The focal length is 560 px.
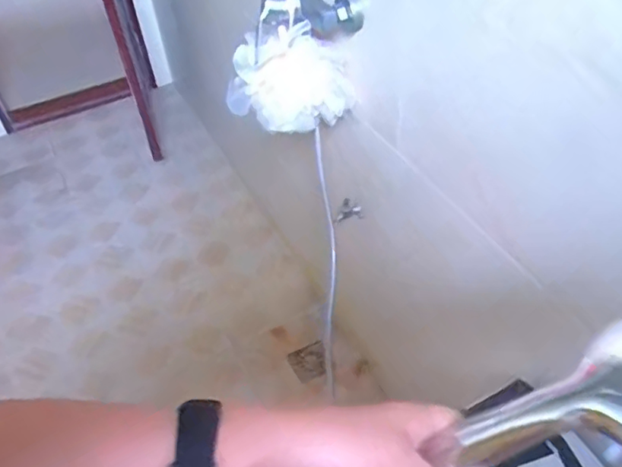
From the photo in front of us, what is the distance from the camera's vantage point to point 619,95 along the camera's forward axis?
518 mm

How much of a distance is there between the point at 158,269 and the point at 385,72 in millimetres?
1306

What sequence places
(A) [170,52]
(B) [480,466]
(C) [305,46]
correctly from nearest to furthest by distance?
(B) [480,466] < (C) [305,46] < (A) [170,52]

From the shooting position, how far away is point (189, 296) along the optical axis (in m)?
1.818

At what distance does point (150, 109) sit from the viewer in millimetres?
2639

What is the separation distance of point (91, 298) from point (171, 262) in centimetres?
30.6

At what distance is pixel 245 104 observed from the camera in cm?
98.6

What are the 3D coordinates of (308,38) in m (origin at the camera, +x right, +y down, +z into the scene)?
(-0.004, -0.324, 0.928)

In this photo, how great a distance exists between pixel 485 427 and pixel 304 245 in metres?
1.439

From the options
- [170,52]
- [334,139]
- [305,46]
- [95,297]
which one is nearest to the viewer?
[305,46]

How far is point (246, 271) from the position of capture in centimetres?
183.8

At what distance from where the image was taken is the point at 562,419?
1.103ft

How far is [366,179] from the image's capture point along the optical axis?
1.134m

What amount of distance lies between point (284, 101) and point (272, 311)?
0.907 meters

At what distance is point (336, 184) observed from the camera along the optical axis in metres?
1.151

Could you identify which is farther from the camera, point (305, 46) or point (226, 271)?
point (226, 271)

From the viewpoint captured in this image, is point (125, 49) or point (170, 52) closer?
point (125, 49)

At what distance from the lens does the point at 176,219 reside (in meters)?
2.163

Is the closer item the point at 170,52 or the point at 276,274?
the point at 276,274

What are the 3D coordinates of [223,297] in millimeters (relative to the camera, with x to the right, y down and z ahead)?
(-283, 207, 1802)

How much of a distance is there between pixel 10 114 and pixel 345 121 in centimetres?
203.8

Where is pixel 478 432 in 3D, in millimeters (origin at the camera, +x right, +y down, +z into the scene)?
(109, 129, 363)

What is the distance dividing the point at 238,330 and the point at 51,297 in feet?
2.374
